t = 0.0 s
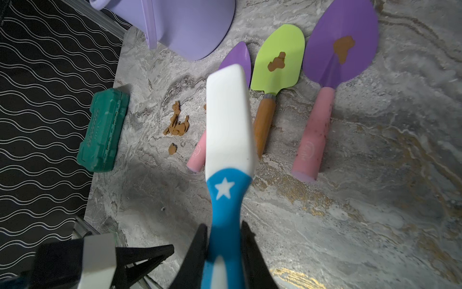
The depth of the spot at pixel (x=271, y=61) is 248 millimeters.
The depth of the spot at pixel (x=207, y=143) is 113 millimeters.
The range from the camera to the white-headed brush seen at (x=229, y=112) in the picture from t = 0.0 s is 115 millimeters.
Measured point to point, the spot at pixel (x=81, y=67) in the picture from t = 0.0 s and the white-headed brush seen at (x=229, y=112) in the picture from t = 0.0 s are 784 millimeters apart.
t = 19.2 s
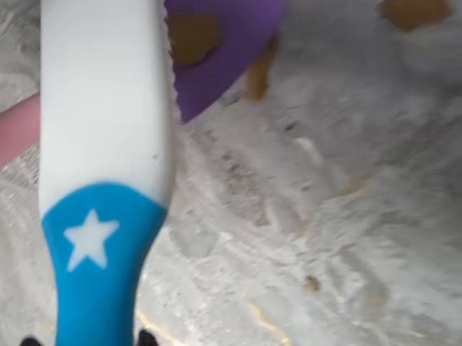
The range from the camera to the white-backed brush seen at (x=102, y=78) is 105 millimeters.
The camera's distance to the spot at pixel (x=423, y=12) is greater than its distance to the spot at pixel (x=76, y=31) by 135 millimeters.
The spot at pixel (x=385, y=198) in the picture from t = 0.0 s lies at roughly 153 millimeters from the camera.
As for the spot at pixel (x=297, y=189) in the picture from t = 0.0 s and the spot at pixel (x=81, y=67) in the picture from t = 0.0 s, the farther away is the spot at pixel (x=81, y=67) in the picture from t = 0.0 s.
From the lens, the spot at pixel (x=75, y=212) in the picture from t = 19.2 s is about 94 millimeters away.
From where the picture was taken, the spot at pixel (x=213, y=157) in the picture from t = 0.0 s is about 106 millimeters away.
